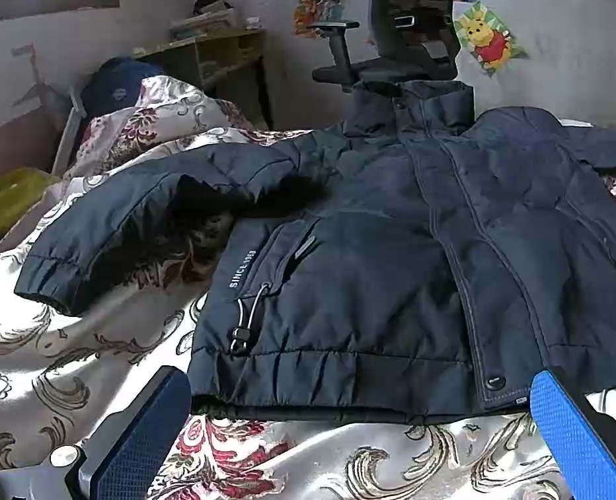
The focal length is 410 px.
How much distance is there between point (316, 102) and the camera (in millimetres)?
2132

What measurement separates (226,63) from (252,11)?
2.478 ft

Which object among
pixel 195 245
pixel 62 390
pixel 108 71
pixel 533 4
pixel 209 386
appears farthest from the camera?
pixel 533 4

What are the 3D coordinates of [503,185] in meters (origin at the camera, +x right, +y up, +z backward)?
(0.257, 0.086, -0.489)

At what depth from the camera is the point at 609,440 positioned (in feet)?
0.199

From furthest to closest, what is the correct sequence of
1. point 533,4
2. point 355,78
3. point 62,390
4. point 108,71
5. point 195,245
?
point 533,4 > point 355,78 > point 108,71 > point 195,245 > point 62,390

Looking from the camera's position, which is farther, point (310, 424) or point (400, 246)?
point (400, 246)

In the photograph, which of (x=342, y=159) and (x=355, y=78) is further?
(x=355, y=78)

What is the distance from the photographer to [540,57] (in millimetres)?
1832

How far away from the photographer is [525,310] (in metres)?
0.282

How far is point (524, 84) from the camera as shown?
76.00 inches

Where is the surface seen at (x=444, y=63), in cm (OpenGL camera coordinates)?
(45.9, 65.2, -124.6)

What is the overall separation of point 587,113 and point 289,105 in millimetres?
1803

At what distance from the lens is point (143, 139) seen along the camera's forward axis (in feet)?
2.492

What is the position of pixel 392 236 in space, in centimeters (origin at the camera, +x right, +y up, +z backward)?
(7.7, 1.3, -36.5)

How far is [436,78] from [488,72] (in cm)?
97.2

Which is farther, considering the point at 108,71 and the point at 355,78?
the point at 355,78

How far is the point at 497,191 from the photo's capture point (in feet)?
1.562

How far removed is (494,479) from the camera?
19.9 centimetres

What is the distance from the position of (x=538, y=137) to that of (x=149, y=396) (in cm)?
66.2

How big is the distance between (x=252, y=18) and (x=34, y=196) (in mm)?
1689

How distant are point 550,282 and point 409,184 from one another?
24.3cm

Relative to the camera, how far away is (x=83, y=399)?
0.934 feet
